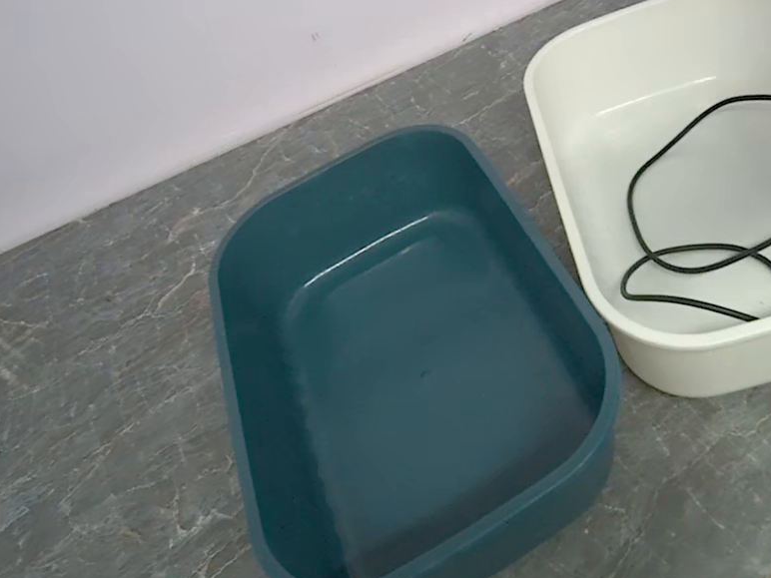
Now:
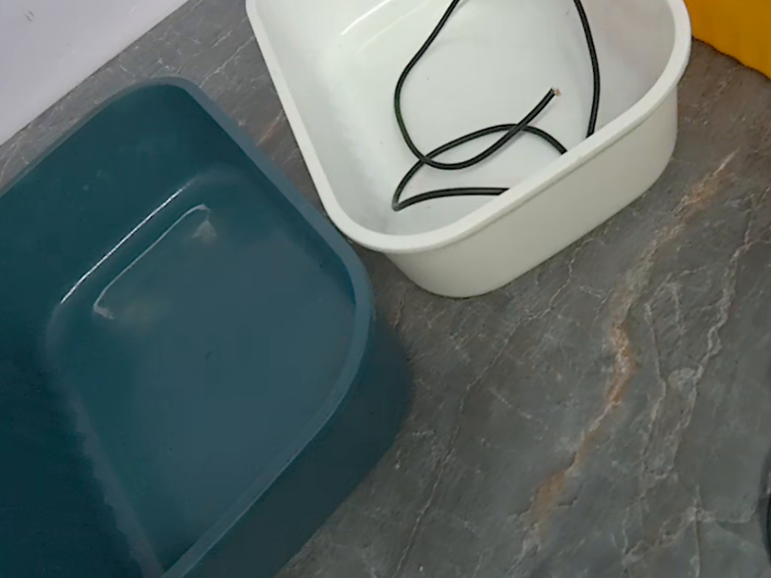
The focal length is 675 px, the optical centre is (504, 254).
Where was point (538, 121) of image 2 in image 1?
[769, 251]
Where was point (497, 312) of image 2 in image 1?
[702, 418]
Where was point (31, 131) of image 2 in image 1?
[290, 130]
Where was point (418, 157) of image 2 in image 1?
[646, 252]
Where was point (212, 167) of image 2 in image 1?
[453, 208]
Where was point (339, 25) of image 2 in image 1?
[586, 112]
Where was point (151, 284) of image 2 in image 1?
[380, 294]
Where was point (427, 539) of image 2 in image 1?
out of view
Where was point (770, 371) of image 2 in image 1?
out of view
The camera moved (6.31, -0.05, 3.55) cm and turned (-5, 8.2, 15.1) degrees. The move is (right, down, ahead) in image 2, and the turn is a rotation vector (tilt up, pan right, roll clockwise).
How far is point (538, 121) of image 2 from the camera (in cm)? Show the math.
Match in image 1: (769, 251)
Lens distortion: small, but non-square pixels can throw off triangulation
Depth: about 34.4 cm
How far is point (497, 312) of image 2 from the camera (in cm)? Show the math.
Match in image 1: (702, 418)
Lens distortion: small, but non-square pixels can throw off triangulation
Depth: about 30.0 cm
